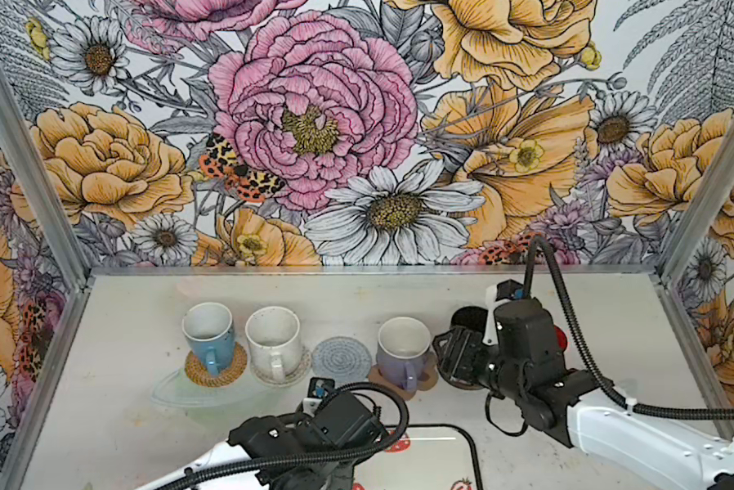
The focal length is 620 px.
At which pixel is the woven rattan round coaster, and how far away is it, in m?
(228, 376), 1.077 m
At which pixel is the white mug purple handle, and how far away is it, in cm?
(403, 343), 108.5 cm
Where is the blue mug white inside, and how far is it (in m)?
(208, 327), 1.059 m
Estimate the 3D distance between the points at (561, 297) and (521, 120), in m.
0.520
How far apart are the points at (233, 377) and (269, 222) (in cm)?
31.9
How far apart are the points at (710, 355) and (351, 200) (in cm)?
73.5
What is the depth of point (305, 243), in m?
1.244
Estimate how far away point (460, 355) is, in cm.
81.4
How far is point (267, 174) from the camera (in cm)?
112.2
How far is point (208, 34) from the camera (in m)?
0.934
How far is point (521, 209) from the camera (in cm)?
118.7
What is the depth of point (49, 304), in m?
1.179
